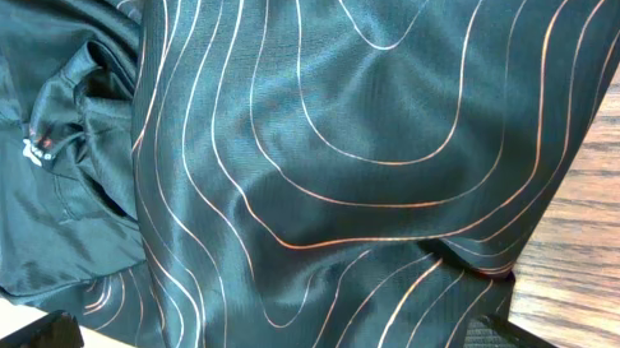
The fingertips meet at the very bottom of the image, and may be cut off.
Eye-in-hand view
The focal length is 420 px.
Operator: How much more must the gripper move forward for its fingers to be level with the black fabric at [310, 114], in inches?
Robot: Around 2.6 inches forward.
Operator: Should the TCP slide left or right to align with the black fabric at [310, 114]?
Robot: Confirmed: right.
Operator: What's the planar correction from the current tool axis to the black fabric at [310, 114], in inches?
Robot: Move 0.5 inches right and 1.3 inches up.
